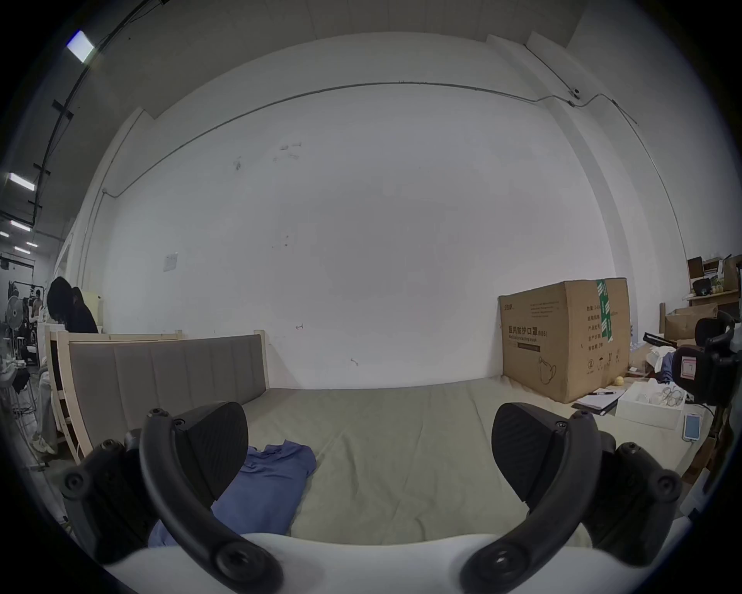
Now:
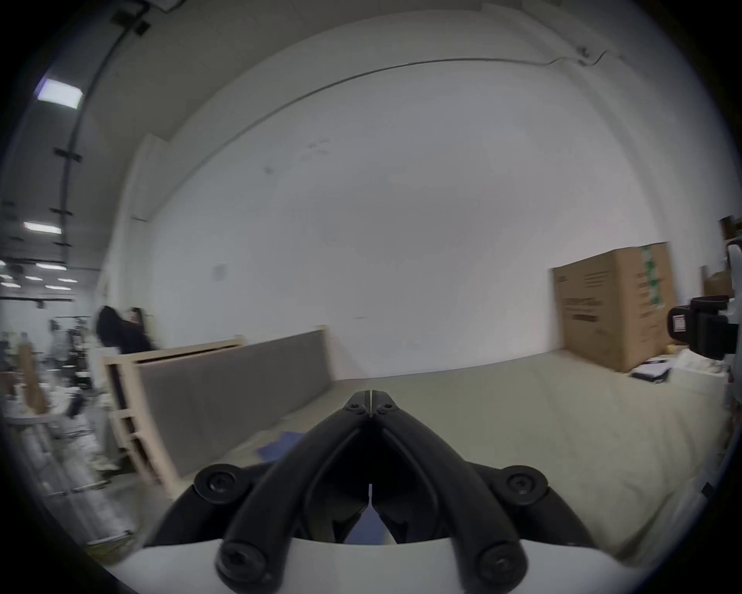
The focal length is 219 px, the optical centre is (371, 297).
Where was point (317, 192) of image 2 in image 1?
[276, 194]
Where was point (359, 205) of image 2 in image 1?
[314, 213]
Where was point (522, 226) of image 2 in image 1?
[473, 253]
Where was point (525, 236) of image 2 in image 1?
[475, 262]
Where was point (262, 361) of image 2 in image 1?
[191, 358]
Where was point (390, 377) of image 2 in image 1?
[324, 390]
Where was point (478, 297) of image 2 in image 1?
[419, 319]
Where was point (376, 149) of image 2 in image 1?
[341, 160]
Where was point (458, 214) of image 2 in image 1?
[410, 234]
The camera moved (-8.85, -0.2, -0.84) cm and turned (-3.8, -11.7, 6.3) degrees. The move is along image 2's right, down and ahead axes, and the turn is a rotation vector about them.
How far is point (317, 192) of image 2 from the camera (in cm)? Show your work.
Same point in image 1: (276, 194)
Lens distortion: too large to triangulate
Depth by eye ≈ 152.9 cm
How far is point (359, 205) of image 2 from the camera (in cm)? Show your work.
Same point in image 1: (314, 213)
Lens distortion: small
With the camera's turn undone = (314, 213) rotated by (3.8, 11.7, -6.3) degrees = (350, 204)
Shift in x = 350 - 359 = -9 px, too small to triangulate
Depth by eye ≈ 143.3 cm
